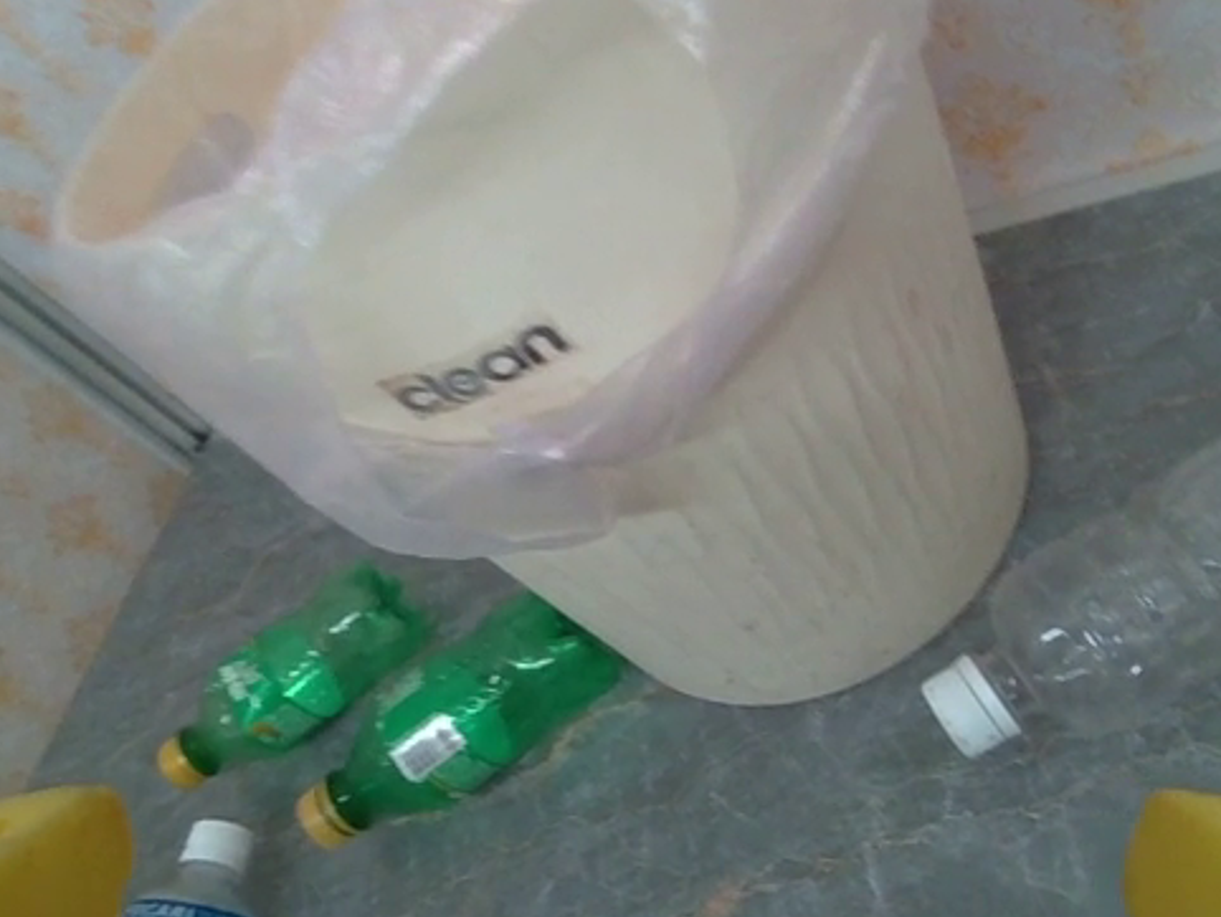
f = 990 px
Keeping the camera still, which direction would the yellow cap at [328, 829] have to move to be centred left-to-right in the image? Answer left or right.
right

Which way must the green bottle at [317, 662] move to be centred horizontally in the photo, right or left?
right

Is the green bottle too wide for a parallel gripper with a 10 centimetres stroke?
No

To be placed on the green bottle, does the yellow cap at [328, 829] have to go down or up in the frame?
up

